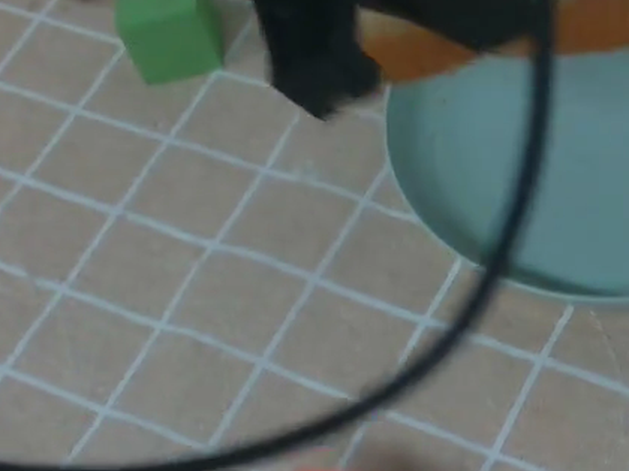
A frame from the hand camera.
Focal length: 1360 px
What's the 3D distance the spot at x=491, y=244 to the spot at x=424, y=458?

about 8.8 cm

What's the 3D distance the spot at x=122, y=220 to the spot at x=77, y=145?

about 5.0 cm

What's the 3D distance the spot at x=210, y=364 to the spot at x=157, y=278?

about 4.9 cm

What's the range from the camera to the spot at x=424, y=458?

about 46.9 cm

Is the camera more than 100 cm away from the spot at x=77, y=145? (Y/N)

N

